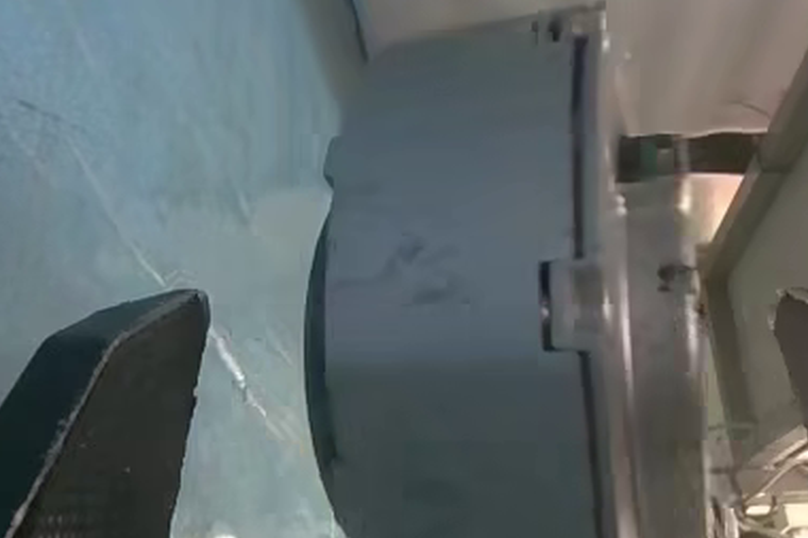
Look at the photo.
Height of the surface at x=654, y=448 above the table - 4.4 in
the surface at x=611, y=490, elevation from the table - 4.2 in
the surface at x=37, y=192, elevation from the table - 0.0 in
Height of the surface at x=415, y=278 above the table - 3.4 in
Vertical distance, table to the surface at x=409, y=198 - 3.4 in
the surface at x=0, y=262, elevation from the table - 0.0 in
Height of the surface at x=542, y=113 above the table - 4.0 in
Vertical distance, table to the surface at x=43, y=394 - 2.3 in
